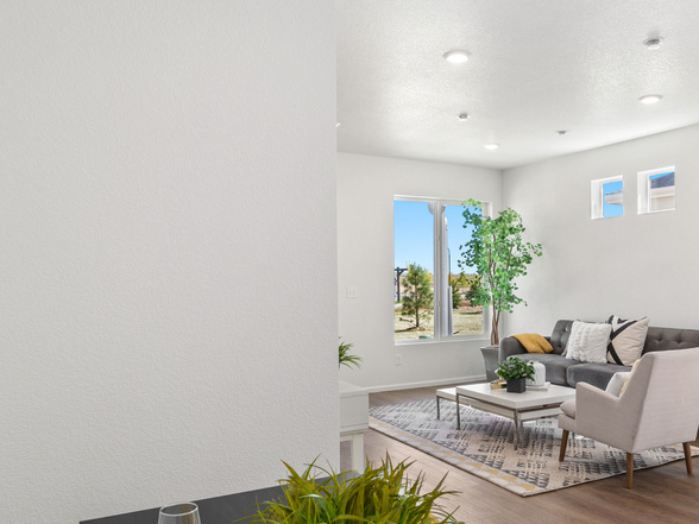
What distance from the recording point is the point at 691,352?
354cm

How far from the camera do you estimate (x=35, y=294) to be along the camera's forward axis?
1963 mm

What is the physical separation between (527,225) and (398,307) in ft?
6.11

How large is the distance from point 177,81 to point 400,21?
5.28ft

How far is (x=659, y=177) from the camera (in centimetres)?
584

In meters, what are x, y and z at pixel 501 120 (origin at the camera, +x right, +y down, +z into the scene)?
(1.35, -1.24, 5.37)

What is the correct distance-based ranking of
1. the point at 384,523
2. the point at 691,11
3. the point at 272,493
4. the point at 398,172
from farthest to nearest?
the point at 398,172 > the point at 691,11 > the point at 272,493 > the point at 384,523

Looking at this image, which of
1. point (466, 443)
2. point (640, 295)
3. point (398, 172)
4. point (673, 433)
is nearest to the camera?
point (673, 433)

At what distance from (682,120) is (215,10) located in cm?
458

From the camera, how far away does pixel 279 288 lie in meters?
2.30

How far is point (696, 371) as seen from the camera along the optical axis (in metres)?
3.60

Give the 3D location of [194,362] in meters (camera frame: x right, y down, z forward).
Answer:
(-0.53, 0.35, 2.17)

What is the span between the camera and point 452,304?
7605 mm

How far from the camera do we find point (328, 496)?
937 mm

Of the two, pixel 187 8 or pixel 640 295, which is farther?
pixel 640 295

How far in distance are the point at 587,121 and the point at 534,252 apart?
213 centimetres

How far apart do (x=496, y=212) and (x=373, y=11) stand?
196 inches

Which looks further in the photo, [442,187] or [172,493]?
[442,187]

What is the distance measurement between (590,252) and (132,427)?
556 cm

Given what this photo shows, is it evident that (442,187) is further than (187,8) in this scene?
Yes

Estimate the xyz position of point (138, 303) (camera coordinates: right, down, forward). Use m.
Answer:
(-0.69, 0.14, 2.09)

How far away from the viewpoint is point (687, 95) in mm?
4512

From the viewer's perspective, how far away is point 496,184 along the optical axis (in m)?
7.83
